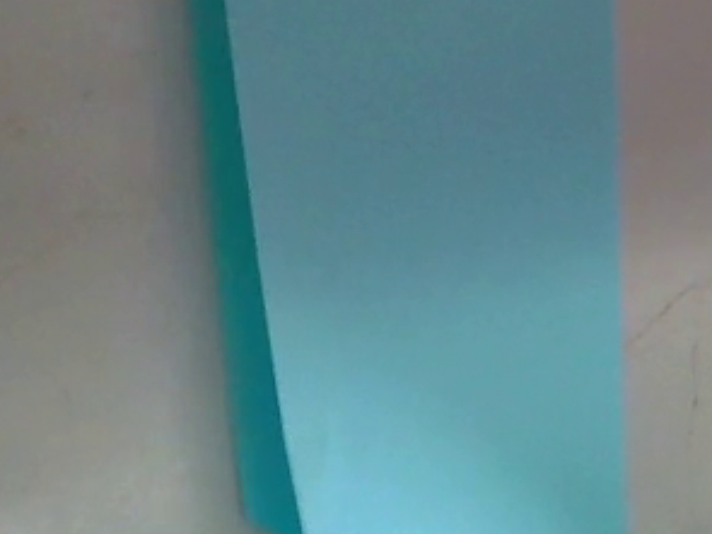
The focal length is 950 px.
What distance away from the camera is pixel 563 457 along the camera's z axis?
232 millimetres

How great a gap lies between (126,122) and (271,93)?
25 mm

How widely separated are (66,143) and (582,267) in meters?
0.120

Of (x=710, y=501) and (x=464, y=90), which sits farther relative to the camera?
(x=710, y=501)

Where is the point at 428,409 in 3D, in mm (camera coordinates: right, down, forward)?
(16, 31, 205)

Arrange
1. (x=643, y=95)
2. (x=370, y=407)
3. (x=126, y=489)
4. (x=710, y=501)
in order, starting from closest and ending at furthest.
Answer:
(x=126, y=489) → (x=370, y=407) → (x=643, y=95) → (x=710, y=501)

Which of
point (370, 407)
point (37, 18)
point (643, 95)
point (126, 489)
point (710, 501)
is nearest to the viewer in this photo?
point (37, 18)

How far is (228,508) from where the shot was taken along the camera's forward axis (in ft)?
0.603

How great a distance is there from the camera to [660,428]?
0.824 ft

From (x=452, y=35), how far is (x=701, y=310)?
0.373 ft

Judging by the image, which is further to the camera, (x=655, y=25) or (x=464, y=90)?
(x=655, y=25)

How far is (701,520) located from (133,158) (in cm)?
20.2

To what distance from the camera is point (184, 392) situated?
0.174 meters

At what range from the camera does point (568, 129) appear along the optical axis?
0.680ft

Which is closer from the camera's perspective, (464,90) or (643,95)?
(464,90)

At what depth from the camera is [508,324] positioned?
21.1 centimetres

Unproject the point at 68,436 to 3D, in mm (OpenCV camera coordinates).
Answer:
(-47, 28, 165)

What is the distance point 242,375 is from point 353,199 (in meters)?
0.039

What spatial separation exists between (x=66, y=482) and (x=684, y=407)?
165 mm

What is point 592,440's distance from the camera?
9.32 inches

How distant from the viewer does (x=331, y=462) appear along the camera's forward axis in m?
0.194

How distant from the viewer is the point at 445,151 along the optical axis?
19.1 centimetres

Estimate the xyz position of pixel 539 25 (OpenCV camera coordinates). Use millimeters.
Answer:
(39, -51, 196)
